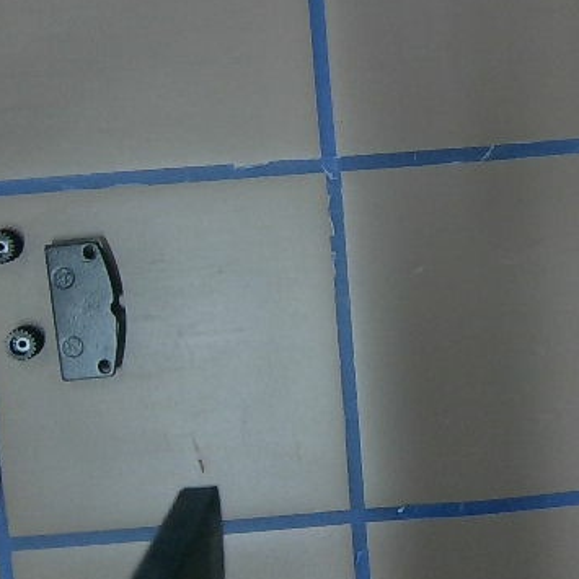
Lateral shift needed to align the end effector with the gears at [2, 250]? (Unit: cm)
Left: 26.2 cm.
What is the projected distance from the fingertips to the gears at [2, 250] along the approach direction? (Unit: cm)
Approximately 33.1 cm.
Looking through the gripper camera, what's the vertical distance between the gripper's aim line and the gears at [2, 250]? (Unit: cm)
Up: 0.8 cm.
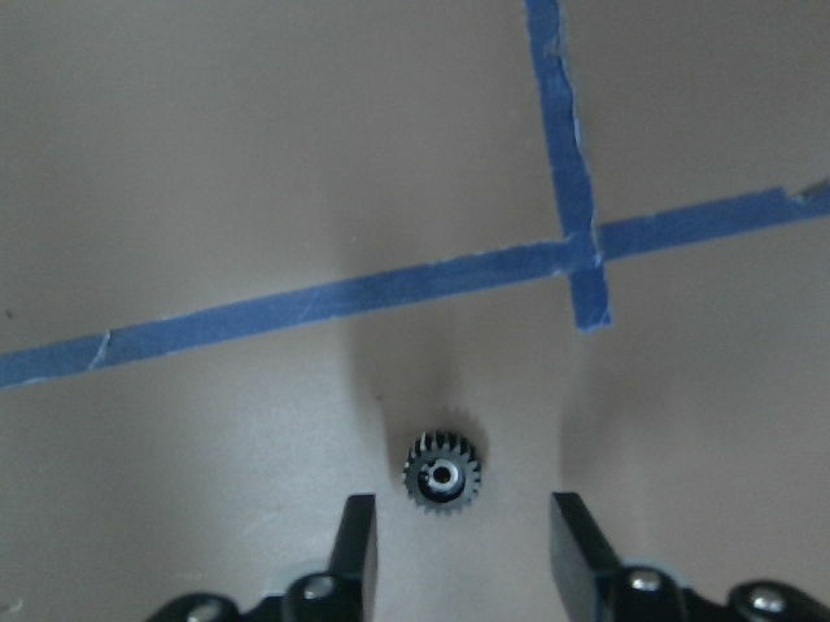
Lateral shift needed to align the end effector with the bearing gear at [441, 476]? (Unit: cm)
Left: 0.5 cm.
What is the projected distance from the fingertips to the bearing gear at [441, 476] along the approach direction? (Unit: cm)
Approximately 1.0 cm.
Looking through the gripper camera, what's the vertical distance between the gripper's aim line and the bearing gear at [441, 476]? (Unit: cm)
Up: 1.2 cm.
